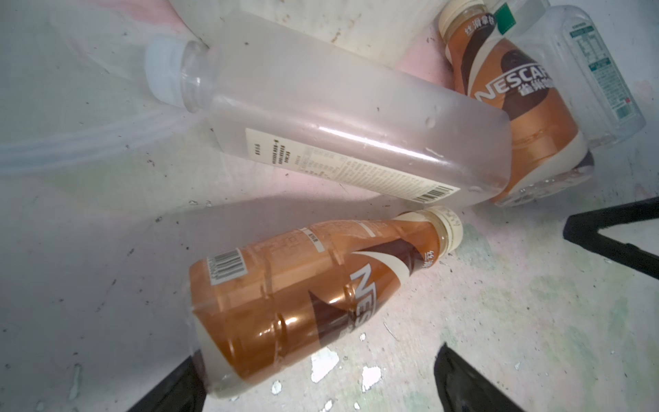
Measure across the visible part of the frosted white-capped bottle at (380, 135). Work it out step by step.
True size ≈ 20.6 cm
Edges: (147, 50), (507, 182)
Apparent size = √((507 - 147)² + (182 - 50)²) = 383 px
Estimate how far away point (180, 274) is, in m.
0.141
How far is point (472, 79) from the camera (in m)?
0.175
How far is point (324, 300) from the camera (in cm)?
8.9
